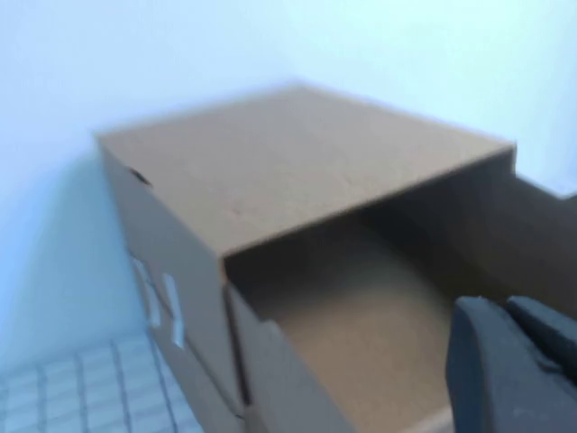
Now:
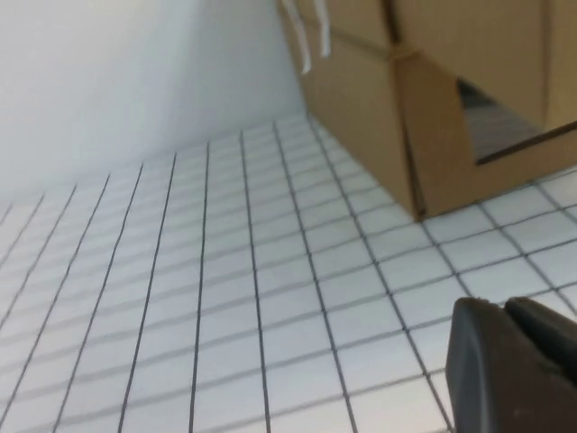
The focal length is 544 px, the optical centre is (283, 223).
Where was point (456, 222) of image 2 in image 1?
out of view
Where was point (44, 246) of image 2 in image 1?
out of view
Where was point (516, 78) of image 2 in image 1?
out of view
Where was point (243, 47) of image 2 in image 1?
[88, 279]
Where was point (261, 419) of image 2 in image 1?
out of view
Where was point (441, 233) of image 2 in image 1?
out of view
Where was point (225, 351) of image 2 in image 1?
out of view
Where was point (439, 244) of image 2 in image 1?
out of view
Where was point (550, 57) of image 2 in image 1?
out of view
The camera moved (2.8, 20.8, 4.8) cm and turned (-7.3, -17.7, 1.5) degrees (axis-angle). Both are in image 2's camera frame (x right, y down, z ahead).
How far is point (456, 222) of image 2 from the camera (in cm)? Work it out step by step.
In image 1: out of view, so can't triangulate
Depth by eye ≈ 43.6 cm
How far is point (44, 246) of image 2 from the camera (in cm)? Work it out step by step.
In image 1: out of view, so can't triangulate
Depth by eye ≈ 60.9 cm
